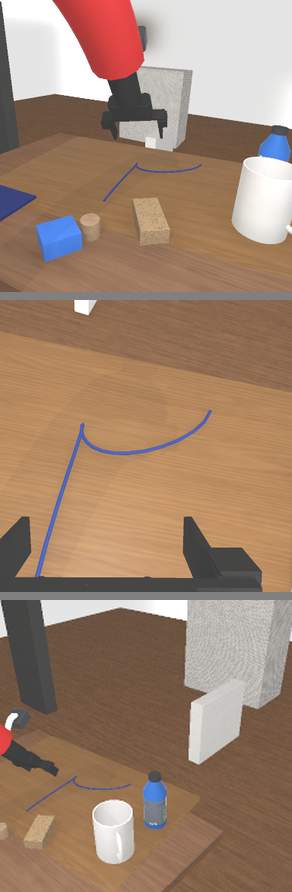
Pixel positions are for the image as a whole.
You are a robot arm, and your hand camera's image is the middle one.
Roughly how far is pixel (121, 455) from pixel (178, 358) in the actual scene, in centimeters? 150.1 cm
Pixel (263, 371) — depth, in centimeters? 177.4 cm
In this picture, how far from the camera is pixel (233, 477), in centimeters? 33.3 cm
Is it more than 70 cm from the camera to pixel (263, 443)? No
